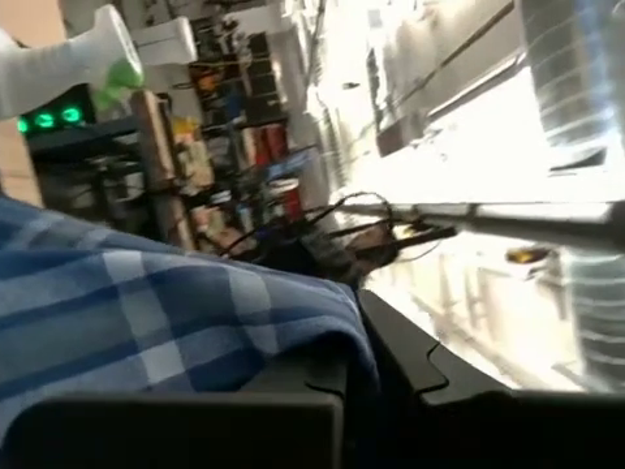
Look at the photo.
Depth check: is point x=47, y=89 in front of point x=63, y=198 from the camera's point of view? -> Yep
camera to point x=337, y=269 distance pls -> Roughly 480 millimetres
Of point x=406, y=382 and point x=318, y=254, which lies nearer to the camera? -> Point x=406, y=382
